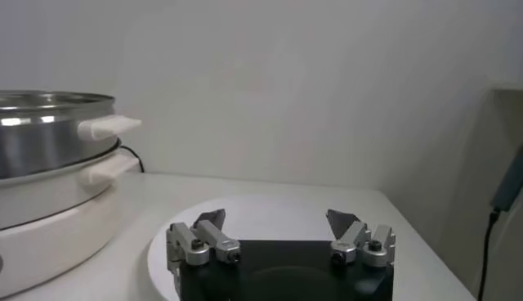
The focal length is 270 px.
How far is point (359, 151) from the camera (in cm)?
66.6
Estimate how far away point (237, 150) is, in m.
0.686
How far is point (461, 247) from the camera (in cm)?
72.2
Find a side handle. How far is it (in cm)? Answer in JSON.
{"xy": [109, 127], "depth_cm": 33.9}
